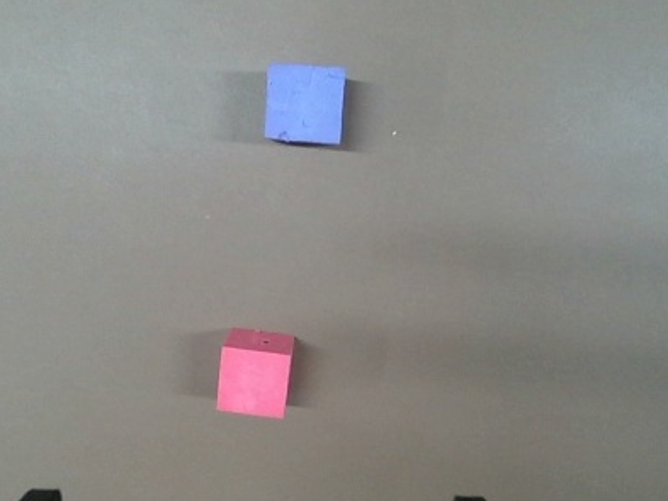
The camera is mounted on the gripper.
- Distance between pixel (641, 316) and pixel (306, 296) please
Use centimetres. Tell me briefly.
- Best guess: 31.2 cm.
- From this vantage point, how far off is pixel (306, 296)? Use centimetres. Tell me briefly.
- Roughly 61.3 cm from the viewpoint.
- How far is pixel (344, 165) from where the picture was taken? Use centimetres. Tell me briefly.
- 59.7 cm from the camera.
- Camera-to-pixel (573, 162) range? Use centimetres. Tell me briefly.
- Close to 60.1 cm.
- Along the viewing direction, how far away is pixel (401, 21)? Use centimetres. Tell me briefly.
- The depth is 58.0 cm.
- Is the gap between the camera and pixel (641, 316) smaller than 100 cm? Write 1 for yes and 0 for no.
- 1
